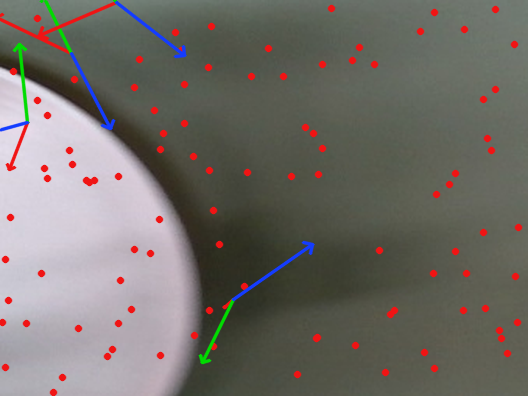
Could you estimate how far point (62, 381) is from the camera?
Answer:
Roughly 28.6 centimeters.
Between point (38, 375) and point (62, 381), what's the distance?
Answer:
Roughly 1.1 centimeters.
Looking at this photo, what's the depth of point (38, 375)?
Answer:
Roughly 28.6 centimeters.
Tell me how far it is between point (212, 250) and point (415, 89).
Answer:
Roughly 11.5 centimeters.
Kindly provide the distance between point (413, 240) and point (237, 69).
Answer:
Roughly 11.3 centimeters.
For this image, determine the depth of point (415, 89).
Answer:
Roughly 25.6 centimeters.
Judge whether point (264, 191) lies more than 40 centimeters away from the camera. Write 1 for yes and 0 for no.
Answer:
0
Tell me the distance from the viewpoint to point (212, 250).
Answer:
Roughly 27.8 centimeters.
